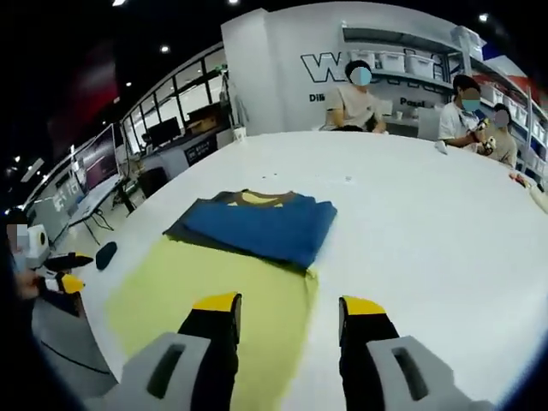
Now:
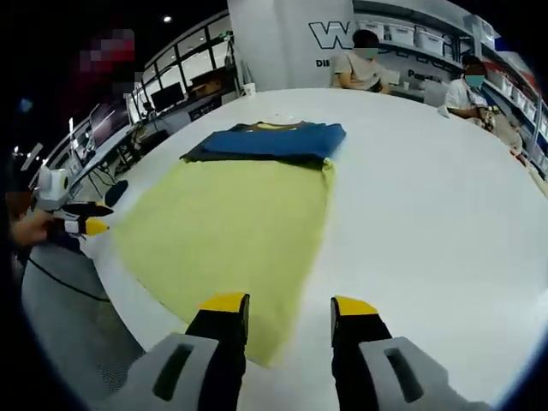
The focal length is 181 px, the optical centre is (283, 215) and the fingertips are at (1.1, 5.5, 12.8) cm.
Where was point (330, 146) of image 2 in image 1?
[316, 242]
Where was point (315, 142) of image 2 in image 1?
[300, 235]
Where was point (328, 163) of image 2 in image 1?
[311, 273]
